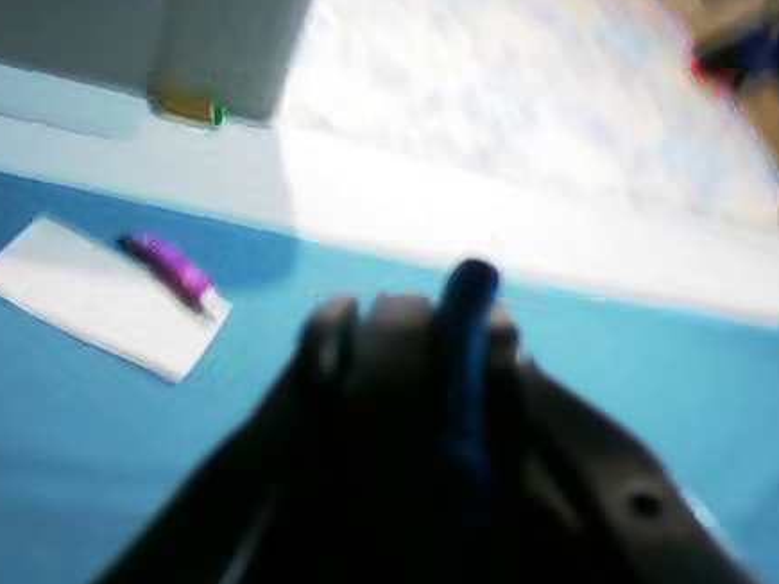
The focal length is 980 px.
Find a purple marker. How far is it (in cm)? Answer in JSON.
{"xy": [158, 255], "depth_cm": 63.1}
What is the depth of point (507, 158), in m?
0.910
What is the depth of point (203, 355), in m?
0.602
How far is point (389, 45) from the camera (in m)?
0.963
